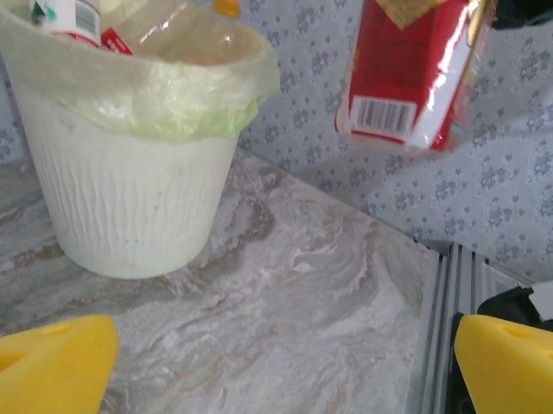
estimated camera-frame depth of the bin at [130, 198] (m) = 0.351
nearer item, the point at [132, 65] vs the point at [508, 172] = point at [132, 65]
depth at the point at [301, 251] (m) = 0.583
